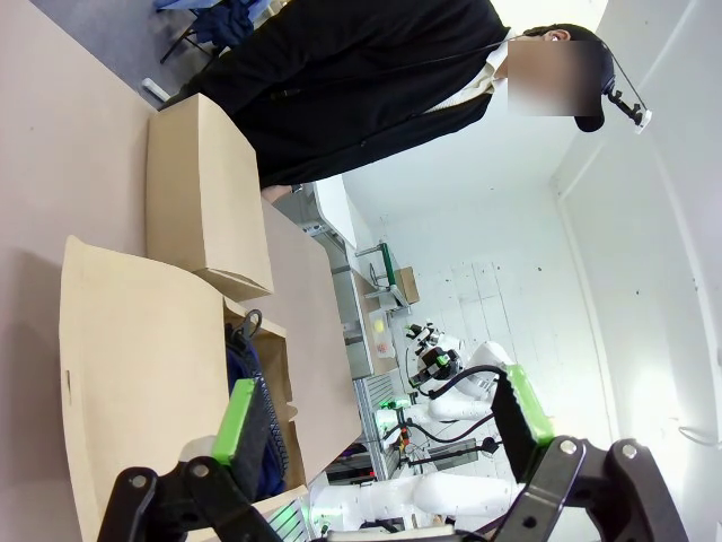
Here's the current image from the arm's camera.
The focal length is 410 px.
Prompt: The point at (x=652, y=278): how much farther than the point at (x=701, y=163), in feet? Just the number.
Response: 2.1

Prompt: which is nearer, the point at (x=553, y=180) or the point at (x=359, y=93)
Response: point at (x=359, y=93)

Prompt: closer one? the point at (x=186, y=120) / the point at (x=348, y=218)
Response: point at (x=186, y=120)

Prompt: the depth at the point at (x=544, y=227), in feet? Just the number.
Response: 10.7

